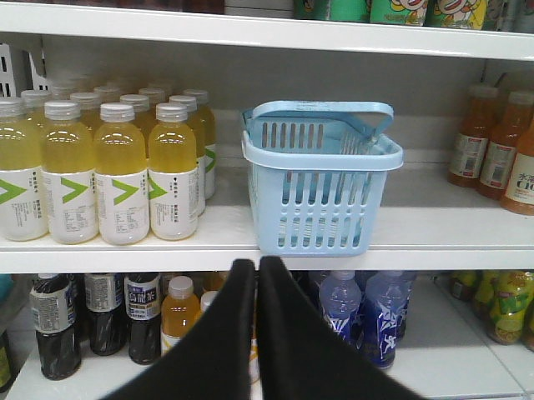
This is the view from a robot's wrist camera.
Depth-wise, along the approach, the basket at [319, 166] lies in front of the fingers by 35.0 cm.
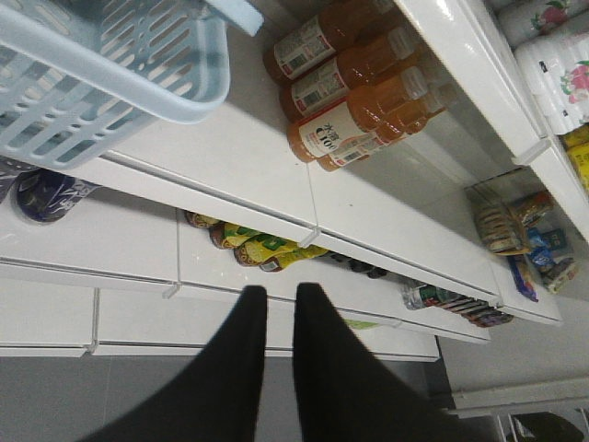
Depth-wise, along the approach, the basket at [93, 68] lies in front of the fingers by 14.1 cm.
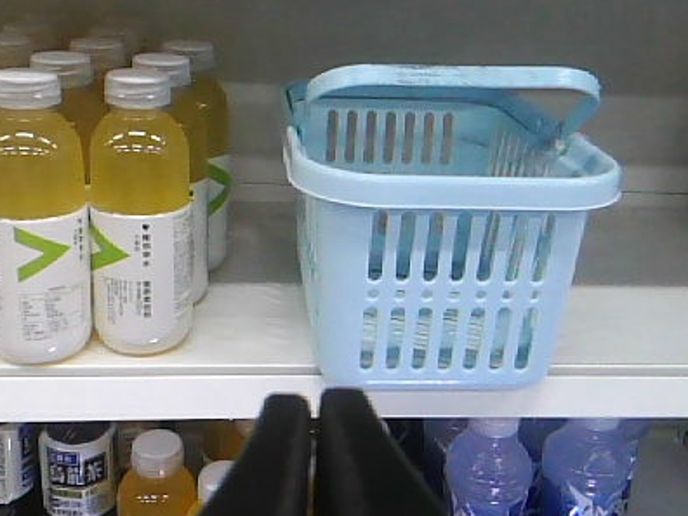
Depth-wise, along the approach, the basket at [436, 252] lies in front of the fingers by 37.4 cm.
